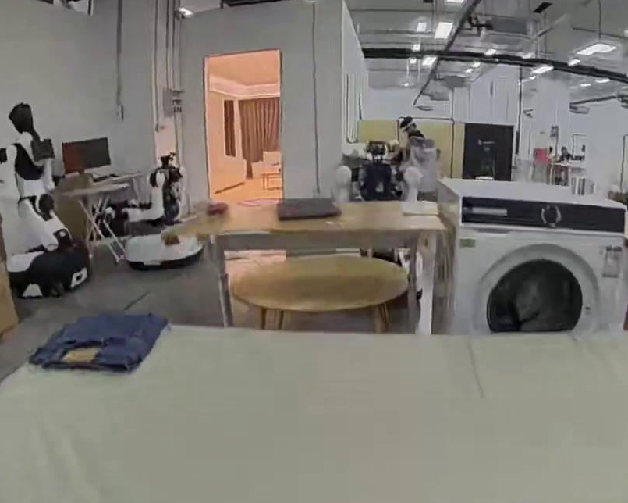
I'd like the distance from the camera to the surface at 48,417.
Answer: about 2.2 feet
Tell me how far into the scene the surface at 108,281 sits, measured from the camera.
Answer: about 11.8 feet
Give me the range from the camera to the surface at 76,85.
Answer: about 16.6 feet
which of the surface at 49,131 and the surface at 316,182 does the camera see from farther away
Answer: the surface at 316,182
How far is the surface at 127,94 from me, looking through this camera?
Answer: about 18.4 feet
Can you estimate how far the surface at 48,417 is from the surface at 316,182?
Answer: about 19.3 feet
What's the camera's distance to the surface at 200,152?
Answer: about 21.1 feet
